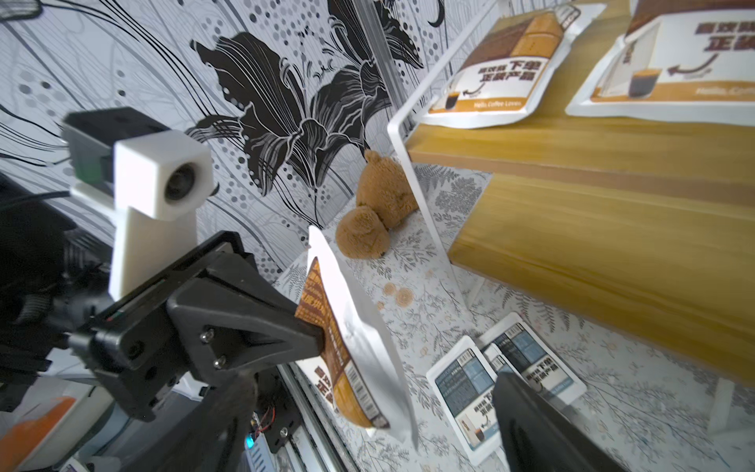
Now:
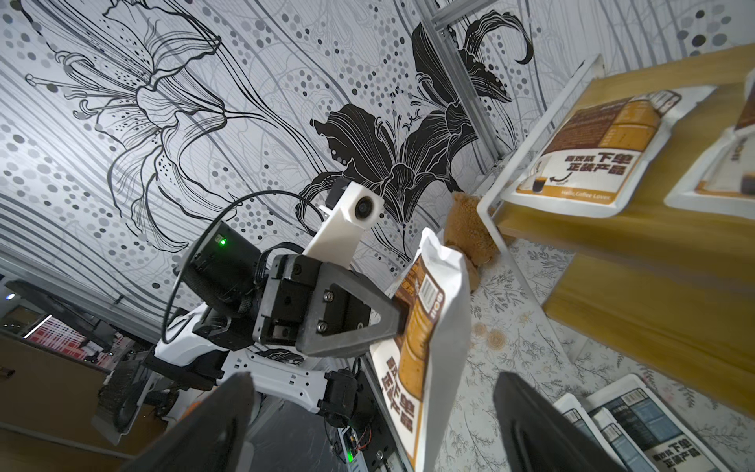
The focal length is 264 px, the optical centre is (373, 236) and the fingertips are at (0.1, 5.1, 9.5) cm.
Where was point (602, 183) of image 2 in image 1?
[514, 89]
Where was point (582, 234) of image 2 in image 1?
[491, 149]
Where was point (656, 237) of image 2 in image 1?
[558, 143]
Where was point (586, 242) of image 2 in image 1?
[495, 157]
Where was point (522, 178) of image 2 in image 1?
[435, 99]
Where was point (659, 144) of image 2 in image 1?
[562, 55]
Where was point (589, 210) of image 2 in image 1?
[500, 118]
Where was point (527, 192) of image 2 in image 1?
[440, 111]
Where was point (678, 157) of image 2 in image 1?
[574, 76]
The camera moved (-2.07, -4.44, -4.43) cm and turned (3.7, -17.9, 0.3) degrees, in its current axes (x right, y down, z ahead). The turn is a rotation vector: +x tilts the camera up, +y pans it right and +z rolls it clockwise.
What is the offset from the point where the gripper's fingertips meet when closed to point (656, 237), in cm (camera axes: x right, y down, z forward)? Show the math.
Same point in image 1: (558, 143)
Lens distortion: small
With the camera's turn undone = (558, 143) rotated by (-3.7, 17.9, -0.3) degrees = (713, 132)
Disparity in y = 132 − 237 = -105 px
Pixels from centre = 132 − 236 = -104 px
Depth = (focal length × move down − pixels from centre × move ahead) ÷ disparity = (264 × (-4.44) − (-104) × (-4.43)) ÷ (-105) = (-1172.16 − 460.72) ÷ (-105) = -1632.88 ÷ (-105) = 15.6 cm
Right of the camera = (x − centre x) × depth ÷ focal length = (656 − 373) × 15.6 ÷ 264 = 16.7 cm
Down from the camera = (y − centre y) × depth ÷ focal length = (237 − 236) × 15.6 ÷ 264 = 0.1 cm
From the fingertips = (right, down, depth) − fingertips = (16.7, 0.1, 15.6) − (0.1, 5.1, 9.5) = (16.6, -5.0, 6.1) cm
If I closed now, would that point be between the fingertips? no
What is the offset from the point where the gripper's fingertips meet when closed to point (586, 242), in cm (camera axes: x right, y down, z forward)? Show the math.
Same point in image 1: (495, 157)
Lens distortion: small
With the camera's turn undone = (495, 157) rotated by (-3.7, 17.9, -0.3) degrees = (612, 158)
Disparity in y = 158 − 242 = -84 px
Pixels from centre = 158 − 236 = -78 px
Depth = (focal length × move down − pixels from centre × move ahead) ÷ disparity = (264 × (-4.44) − (-78) × (-4.43)) ÷ (-84) = (-1172.16 − 345.54) ÷ (-84) = -1517.7 ÷ (-84) = 18.1 cm
Right of the camera = (x − centre x) × depth ÷ focal length = (586 − 373) × 18.1 ÷ 264 = 14.6 cm
Down from the camera = (y − centre y) × depth ÷ focal length = (242 − 236) × 18.1 ÷ 264 = 0.4 cm
From the fingertips = (right, down, depth) − fingertips = (14.6, 0.4, 18.1) − (0.1, 5.1, 9.5) = (14.5, -4.7, 8.6) cm
If I closed now, would that point be between the fingertips? no
